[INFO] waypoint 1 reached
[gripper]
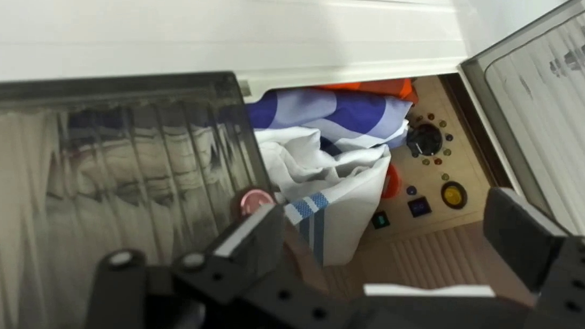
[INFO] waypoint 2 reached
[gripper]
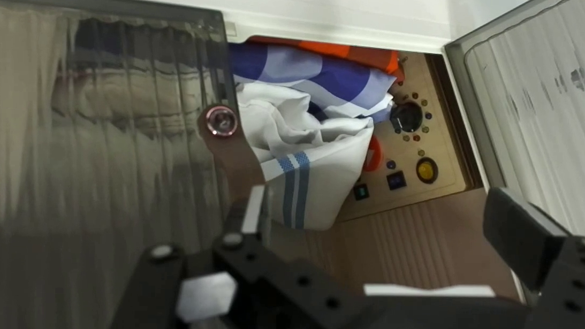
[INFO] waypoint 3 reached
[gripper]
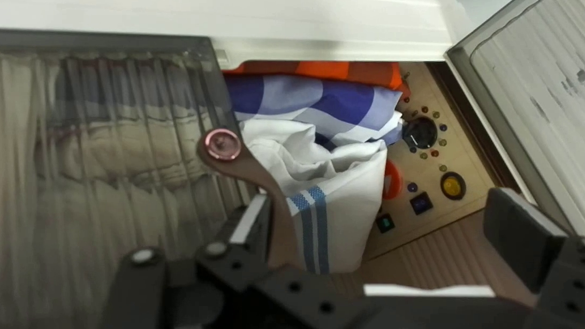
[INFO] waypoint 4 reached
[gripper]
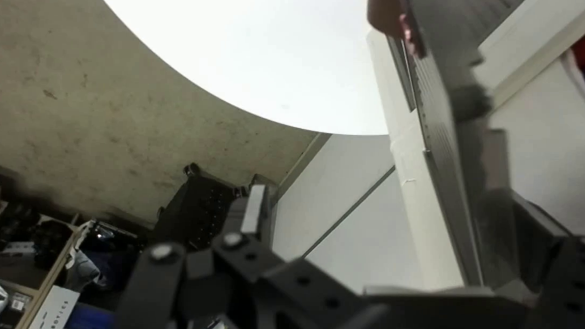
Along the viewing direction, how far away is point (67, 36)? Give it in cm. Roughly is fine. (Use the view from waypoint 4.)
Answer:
165 cm
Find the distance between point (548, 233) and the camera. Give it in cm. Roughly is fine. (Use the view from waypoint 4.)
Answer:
12 cm
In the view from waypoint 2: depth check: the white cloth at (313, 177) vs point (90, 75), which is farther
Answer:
the white cloth at (313, 177)
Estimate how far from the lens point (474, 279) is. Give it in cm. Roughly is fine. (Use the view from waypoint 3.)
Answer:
33 cm
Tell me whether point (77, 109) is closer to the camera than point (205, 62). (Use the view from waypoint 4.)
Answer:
no
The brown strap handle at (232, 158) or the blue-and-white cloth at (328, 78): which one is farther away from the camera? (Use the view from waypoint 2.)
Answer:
the blue-and-white cloth
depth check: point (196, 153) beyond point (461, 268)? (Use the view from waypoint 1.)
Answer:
no
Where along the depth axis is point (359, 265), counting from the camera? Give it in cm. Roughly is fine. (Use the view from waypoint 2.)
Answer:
45 cm
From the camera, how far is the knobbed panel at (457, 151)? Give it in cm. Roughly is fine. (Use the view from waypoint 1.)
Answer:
30 cm
